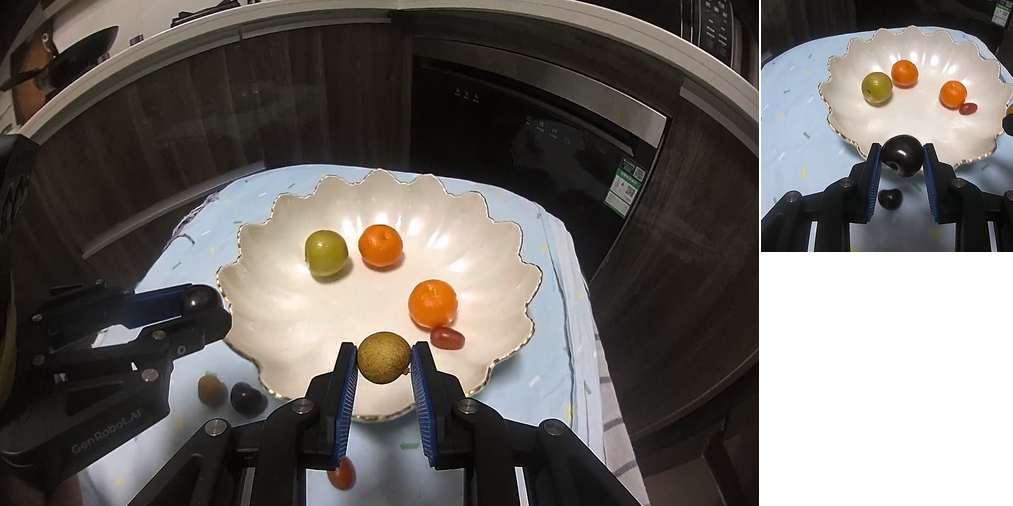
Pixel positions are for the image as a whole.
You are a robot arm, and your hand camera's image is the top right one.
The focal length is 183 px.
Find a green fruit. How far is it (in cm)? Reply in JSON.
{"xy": [876, 88], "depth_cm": 26.3}
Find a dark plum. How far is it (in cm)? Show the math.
Position in the image: (902, 159)
Edge pixels: (886, 141), (921, 167)
Apparent size = √((921 - 886)² + (167 - 141)²) = 44 px
Physical size ≈ 2.8 cm
Distance from the camera = focal length · physical size / apparent size = 183 · 2.8 / 44 = 11.6 cm
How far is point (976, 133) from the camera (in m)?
0.244
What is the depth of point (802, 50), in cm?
39.3
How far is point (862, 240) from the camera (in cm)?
16.2
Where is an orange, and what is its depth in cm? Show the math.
Position in the image: (904, 73)
Edge pixels: (904, 59), (904, 87)
Apparent size = 87 - 59 = 28 px
Physical size ≈ 4.8 cm
Distance from the camera = focal length · physical size / apparent size = 183 · 4.8 / 28 = 31.4 cm
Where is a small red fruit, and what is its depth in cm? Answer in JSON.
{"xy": [968, 108], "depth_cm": 27.4}
